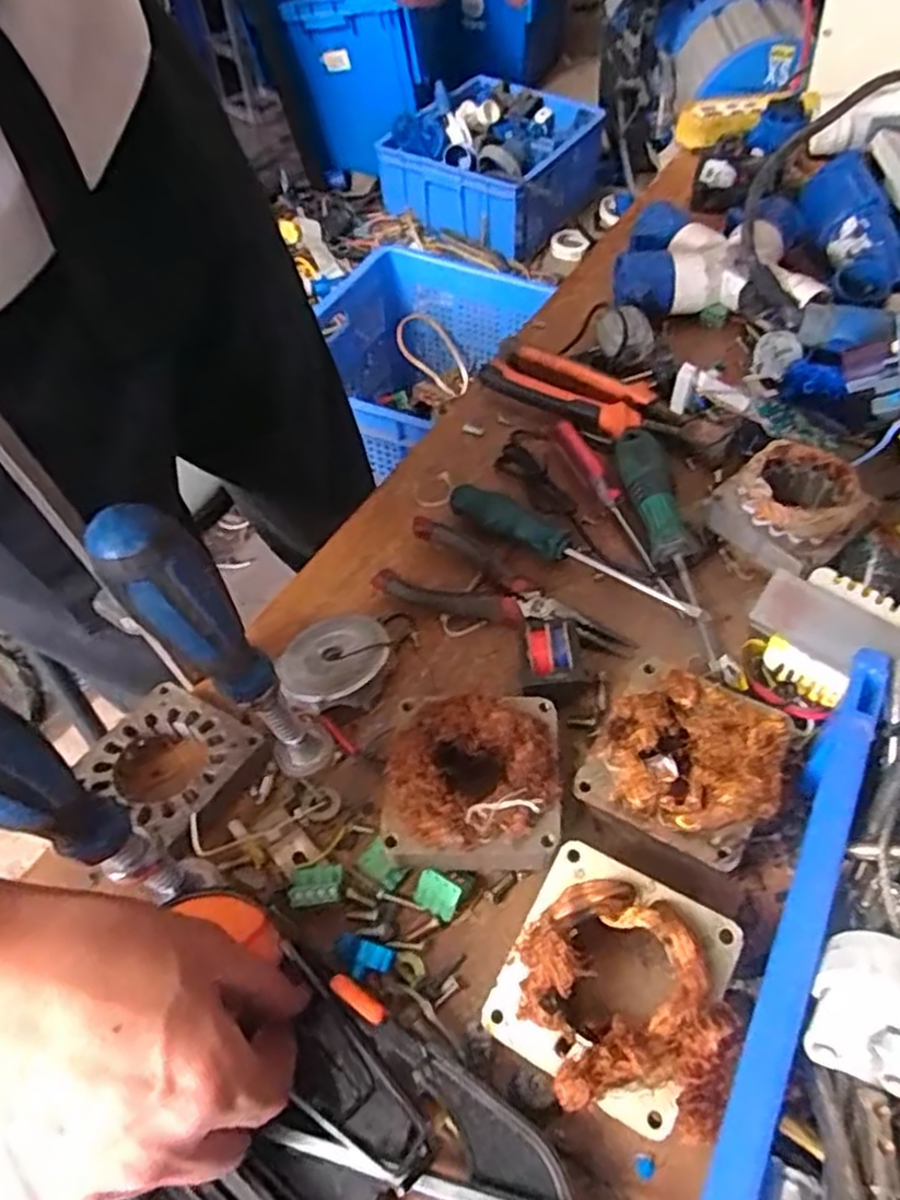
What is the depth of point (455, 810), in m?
0.331
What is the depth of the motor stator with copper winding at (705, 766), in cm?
35.2
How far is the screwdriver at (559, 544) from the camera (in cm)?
45.7
